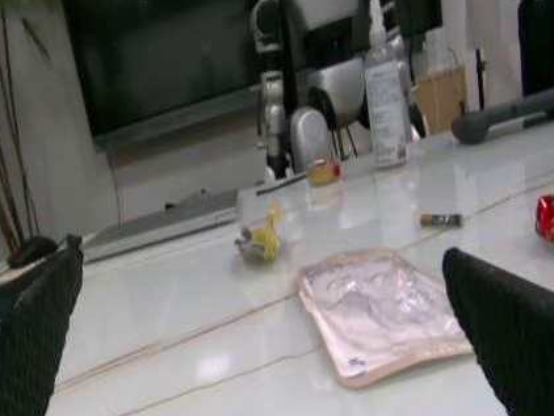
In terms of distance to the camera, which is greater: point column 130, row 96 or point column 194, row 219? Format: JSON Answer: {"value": "point column 130, row 96"}
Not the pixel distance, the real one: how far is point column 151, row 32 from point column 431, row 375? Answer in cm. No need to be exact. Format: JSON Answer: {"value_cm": 234}
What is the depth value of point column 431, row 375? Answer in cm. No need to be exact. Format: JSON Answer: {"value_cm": 27}
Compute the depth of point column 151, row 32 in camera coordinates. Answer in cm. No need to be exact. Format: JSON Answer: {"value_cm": 232}
